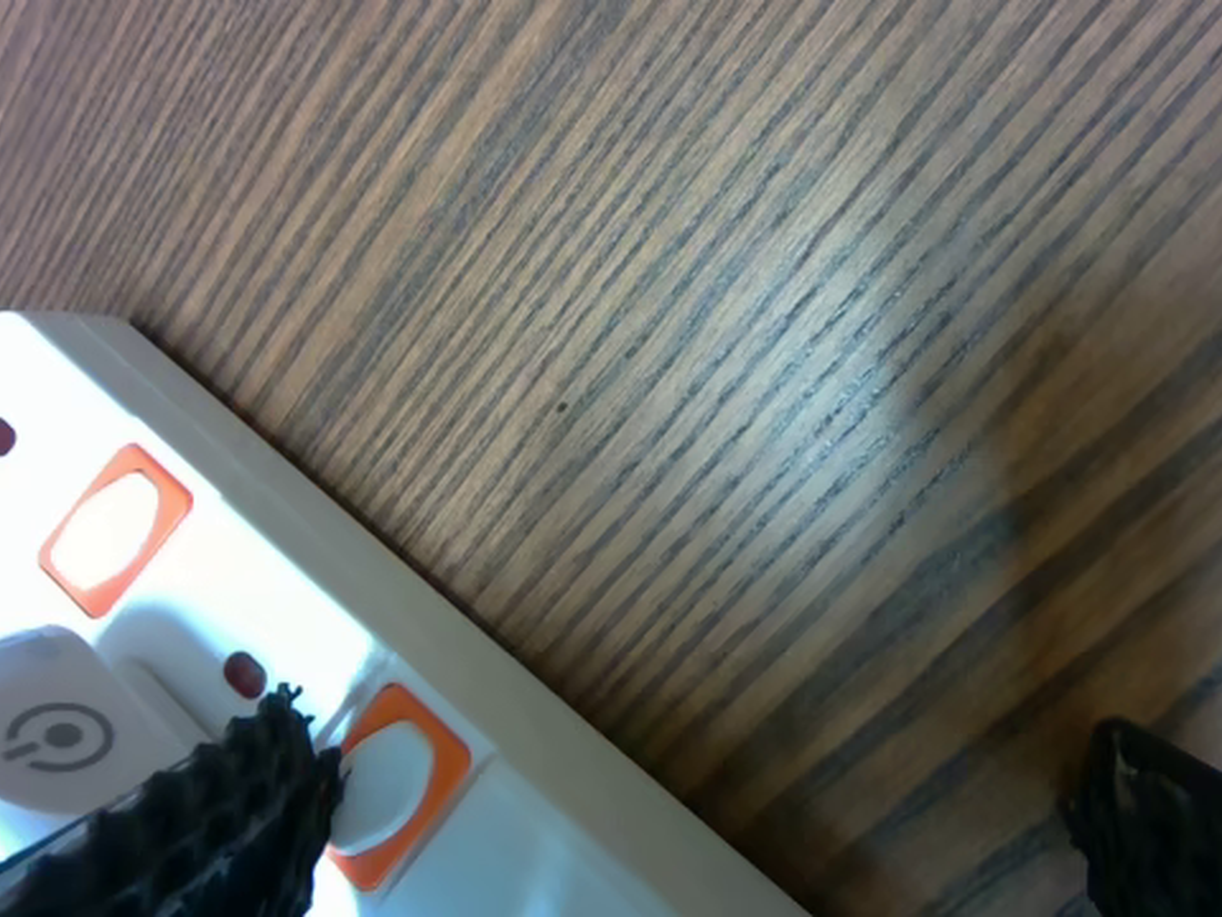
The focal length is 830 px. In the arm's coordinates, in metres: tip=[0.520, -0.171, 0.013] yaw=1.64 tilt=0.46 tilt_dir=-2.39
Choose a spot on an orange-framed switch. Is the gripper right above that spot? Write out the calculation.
Orange-framed switch: pixel (398, 770)
Spot straight below the gripper: (754, 704)
Error right in the picture ≈ -0.042 m
Error up in the picture ≈ -0.006 m
Picture right, in the arm's axes = (cos(yaw), sin(yaw)) = (cos(1.64), sin(1.64)) = (-0.069, 0.998)
Picture up, in the arm's axes = (-sin(yaw), cos(yaw)) = (-0.998, -0.069)
Move = error right × picture right + error up × picture up = -0.042 × (-0.069, 0.998) + (-0.006) × (-0.998, -0.069) = (0.009, -0.042) m
New position = tip + move = (0.520, -0.171) + (0.009, -0.042) = (0.529, -0.213) m
Distance to move = √(0.009² + (-0.042)²) = 0.043 m
Lined up (within 0.02 m)? 0.043 ≥ 0.02, so no
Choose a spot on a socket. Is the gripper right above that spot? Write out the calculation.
Socket: pixel (520, 854)
Spot straight below the gripper: (754, 704)
Error right in the picture ≈ -0.024 m
Error up in the picture ≈ -0.014 m
Picture right, in the arm's axes = (cos(yaw), sin(yaw)) = (cos(1.64), sin(1.64)) = (-0.069, 0.998)
Picture up, in the arm's axes = (-sin(yaw), cos(yaw)) = (-0.998, -0.069)
Move = error right × picture right + error up × picture up = -0.024 × (-0.069, 0.998) + (-0.014) × (-0.998, -0.069) = (0.016, -0.023) m
New position = tip + move = (0.520, -0.171) + (0.016, -0.023) = (0.536, -0.194) m
Distance to move = √(0.016² + (-0.023)²) = 0.028 m
Lined up (within 0.02 m)? 0.028 ≥ 0.02, so no
